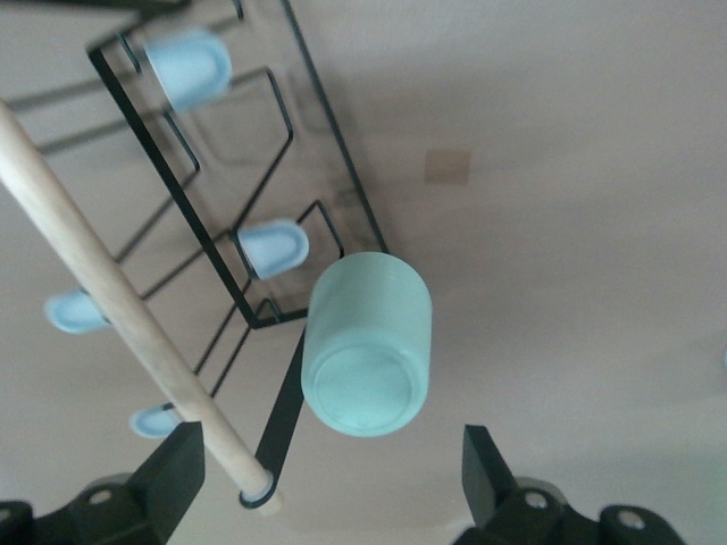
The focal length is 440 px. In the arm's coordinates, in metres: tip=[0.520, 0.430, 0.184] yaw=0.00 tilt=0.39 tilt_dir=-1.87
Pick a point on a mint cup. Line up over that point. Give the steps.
Mint cup: at (368, 344)
Spot straight below the gripper: (350, 370)
Offset right in the image ≈ 0.008 m
Offset up in the image ≈ 0.013 m
Image right, in the arm's axes = (cos(yaw), sin(yaw)) = (cos(0.00), sin(0.00)) = (1.000, 0.000)
Image up, in the arm's axes = (-sin(yaw), cos(yaw)) = (0.000, 1.000)
Move = offset right × image right + offset up × image up = 0.008 × (1.000, 0.000) + 0.013 × (0.000, 1.000) = (0.008, 0.013) m
Goal = tip + move = (0.520, 0.430) + (0.008, 0.013) = (0.528, 0.443) m
Distance to move = √(0.008² + 0.013²) = 0.015 m
Lined up before the move (within 0.02 m)? 0.015 < 0.02, so yes
